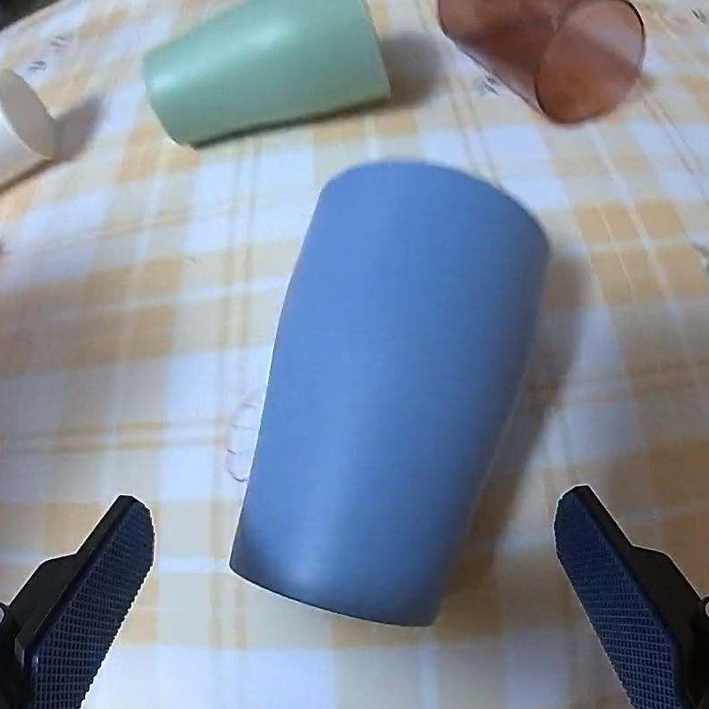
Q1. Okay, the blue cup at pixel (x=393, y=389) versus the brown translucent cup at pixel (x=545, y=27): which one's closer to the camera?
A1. The blue cup

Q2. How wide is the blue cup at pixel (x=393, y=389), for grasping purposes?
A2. Approximately 6.1 cm

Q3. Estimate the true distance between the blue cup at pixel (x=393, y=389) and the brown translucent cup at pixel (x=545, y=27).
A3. Approximately 17.0 cm

